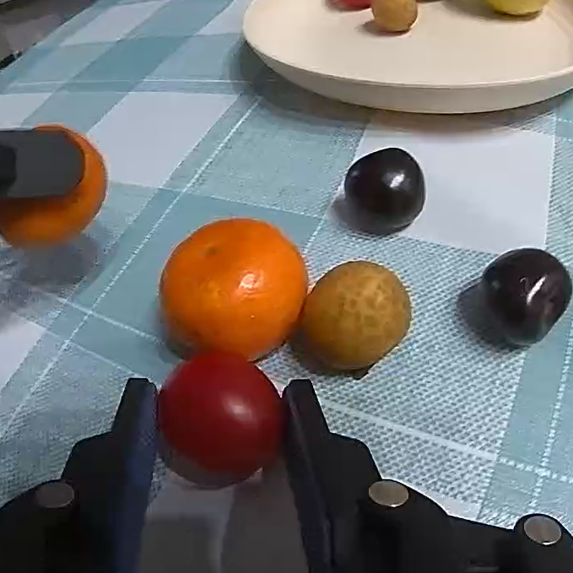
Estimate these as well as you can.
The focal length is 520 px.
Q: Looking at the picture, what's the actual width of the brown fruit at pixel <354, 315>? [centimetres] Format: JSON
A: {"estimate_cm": 2.8}
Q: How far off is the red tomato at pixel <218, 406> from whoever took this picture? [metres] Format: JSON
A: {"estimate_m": 0.109}
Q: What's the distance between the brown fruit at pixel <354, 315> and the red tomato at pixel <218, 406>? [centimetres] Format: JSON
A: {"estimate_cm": 3.8}
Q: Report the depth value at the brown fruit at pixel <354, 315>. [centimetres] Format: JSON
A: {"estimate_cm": 11.9}
